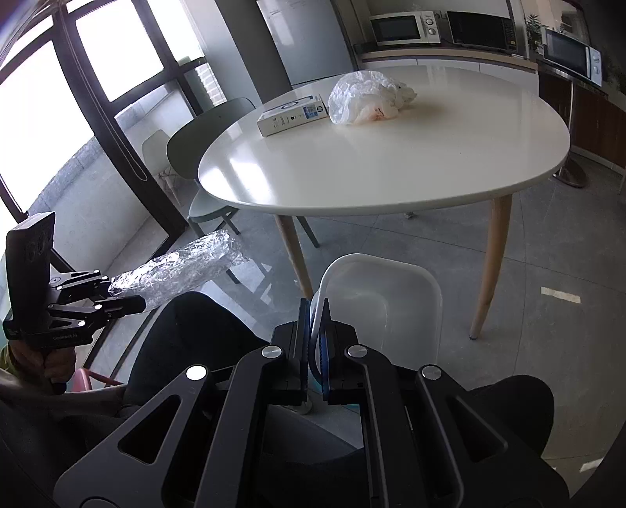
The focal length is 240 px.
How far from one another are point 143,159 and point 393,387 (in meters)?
2.379

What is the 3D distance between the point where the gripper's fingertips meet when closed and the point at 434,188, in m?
0.130

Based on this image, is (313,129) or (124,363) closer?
(313,129)

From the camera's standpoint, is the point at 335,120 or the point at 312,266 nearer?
the point at 335,120

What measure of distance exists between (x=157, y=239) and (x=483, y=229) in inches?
93.03

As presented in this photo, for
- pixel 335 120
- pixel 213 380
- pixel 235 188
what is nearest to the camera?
pixel 213 380

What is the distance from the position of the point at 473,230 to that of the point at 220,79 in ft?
6.597

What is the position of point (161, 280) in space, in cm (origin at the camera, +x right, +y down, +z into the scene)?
(-13.8, 3.1, 18.9)

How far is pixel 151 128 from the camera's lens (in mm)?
1567

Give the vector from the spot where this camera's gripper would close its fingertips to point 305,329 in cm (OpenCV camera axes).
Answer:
(-0.4, -0.2, -3.2)

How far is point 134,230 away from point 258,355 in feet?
8.939

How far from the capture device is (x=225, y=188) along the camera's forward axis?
283 millimetres

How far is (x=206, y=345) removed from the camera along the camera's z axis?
15.48 inches

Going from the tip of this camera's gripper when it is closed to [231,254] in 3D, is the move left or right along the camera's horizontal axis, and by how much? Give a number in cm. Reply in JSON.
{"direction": "left", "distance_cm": 7.5}

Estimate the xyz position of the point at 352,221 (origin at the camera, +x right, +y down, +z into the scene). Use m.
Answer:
(0.210, -0.131, 1.229)

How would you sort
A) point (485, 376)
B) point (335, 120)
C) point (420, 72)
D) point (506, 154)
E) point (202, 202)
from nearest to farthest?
point (506, 154), point (335, 120), point (420, 72), point (485, 376), point (202, 202)

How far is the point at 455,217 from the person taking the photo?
101.6 centimetres

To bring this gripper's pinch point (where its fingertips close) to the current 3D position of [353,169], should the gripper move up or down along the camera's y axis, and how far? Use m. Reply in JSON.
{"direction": "up", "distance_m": 0.109}

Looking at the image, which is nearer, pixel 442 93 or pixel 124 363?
pixel 442 93

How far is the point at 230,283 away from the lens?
121.4cm

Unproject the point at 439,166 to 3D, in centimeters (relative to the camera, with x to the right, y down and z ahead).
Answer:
(11.3, -7.2, 18.4)

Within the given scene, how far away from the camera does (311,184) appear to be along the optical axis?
0.223 m

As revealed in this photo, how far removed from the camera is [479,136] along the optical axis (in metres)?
0.199

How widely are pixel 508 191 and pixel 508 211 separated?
261 mm

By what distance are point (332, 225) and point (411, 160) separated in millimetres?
1051

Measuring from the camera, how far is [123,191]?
1.742 meters

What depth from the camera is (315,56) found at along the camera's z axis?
1196 mm
